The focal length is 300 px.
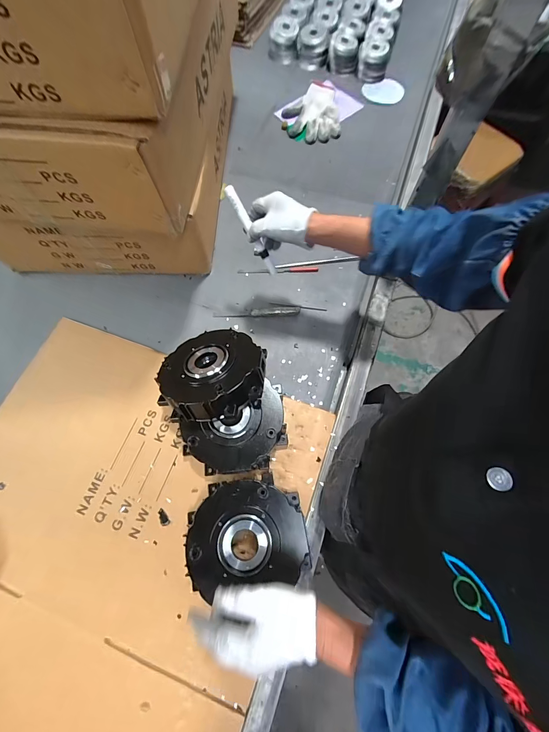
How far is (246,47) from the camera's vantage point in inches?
36.03

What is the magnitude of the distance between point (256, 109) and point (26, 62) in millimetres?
769

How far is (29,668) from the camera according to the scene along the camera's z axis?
43.4cm

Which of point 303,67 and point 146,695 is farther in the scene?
point 303,67

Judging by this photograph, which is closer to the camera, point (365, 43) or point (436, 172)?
point (436, 172)

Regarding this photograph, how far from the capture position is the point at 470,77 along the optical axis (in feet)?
1.21

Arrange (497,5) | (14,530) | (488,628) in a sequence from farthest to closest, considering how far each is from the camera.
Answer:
(14,530) > (497,5) > (488,628)

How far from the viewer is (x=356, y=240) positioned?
1.451ft

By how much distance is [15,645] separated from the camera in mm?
443

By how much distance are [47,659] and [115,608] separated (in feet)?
0.35

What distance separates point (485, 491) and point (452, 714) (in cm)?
22.0

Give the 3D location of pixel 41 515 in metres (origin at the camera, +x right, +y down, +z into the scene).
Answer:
(-0.383, 0.246, 0.498)

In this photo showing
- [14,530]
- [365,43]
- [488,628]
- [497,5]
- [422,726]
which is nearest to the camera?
[488,628]

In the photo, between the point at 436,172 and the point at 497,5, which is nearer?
the point at 497,5

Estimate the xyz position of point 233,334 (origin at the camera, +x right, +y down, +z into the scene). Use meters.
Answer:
(-0.073, -0.056, 0.539)

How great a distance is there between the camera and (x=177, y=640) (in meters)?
0.44

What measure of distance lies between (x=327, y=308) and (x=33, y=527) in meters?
0.65

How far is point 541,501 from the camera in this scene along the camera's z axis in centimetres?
15.6

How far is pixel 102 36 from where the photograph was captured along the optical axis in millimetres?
276

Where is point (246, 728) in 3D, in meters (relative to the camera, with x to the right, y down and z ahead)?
(-0.038, 0.492, 0.411)

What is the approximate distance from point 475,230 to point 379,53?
968mm

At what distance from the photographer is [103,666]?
17.05 inches

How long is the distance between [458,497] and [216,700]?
0.49 meters
